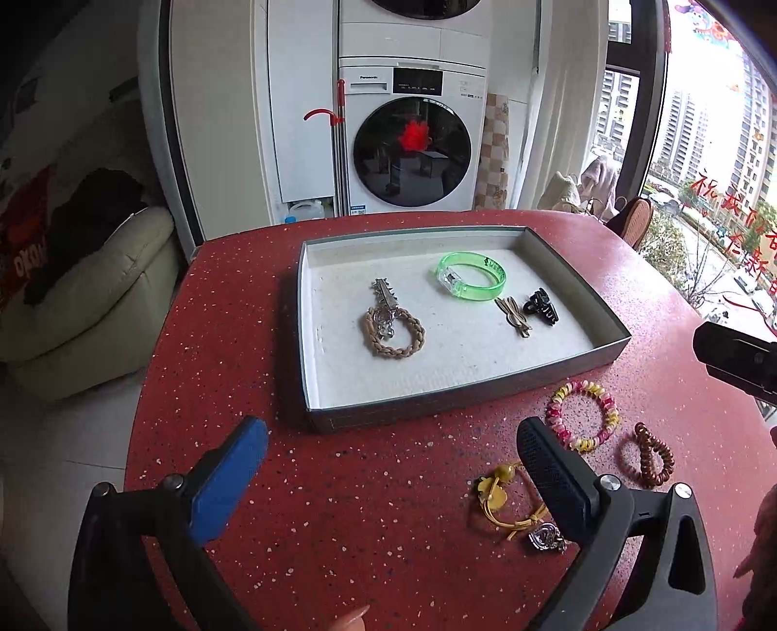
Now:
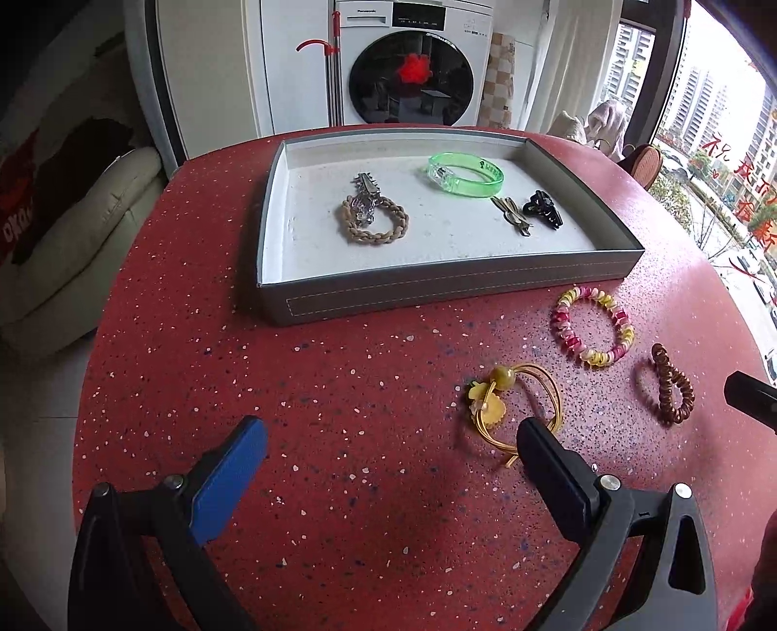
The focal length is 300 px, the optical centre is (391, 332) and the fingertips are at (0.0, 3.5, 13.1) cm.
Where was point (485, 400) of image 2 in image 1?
[491, 492]
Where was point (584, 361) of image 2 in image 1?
[573, 449]
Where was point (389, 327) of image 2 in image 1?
[413, 435]
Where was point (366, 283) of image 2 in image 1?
[396, 407]
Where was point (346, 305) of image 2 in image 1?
[377, 419]
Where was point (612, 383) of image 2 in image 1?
[598, 462]
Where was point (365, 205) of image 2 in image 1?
[385, 317]
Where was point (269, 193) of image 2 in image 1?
[299, 304]
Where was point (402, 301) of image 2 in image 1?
[423, 413]
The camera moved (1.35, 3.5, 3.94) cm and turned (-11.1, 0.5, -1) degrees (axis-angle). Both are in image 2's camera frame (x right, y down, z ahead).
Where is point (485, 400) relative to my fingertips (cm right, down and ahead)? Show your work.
Match in image 1: (491, 492)
Lens distortion: too large to triangulate
Depth ~ 13.8 cm
Right of the camera ~ 4.5 cm
Down from the camera ~ 3.3 cm
From the fingertips = (right, down, depth) - fingertips = (4.5, 3.3, 13.8) - (0.0, 3.5, 13.1) = (4.5, -0.2, 0.7) cm
Would the fingertips close on that exact spot? maybe
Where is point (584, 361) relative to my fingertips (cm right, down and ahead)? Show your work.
Match in image 1: (573, 449)
Lens distortion: too large to triangulate
Depth ~ 16.2 cm
Right of the camera ~ 12.3 cm
Down from the camera ~ 1.9 cm
From the fingertips = (right, down, depth) - fingertips = (12.3, 1.9, 16.2) - (0.0, 3.5, 13.1) = (12.3, -1.6, 3.1) cm
Would the fingertips close on that exact spot? no
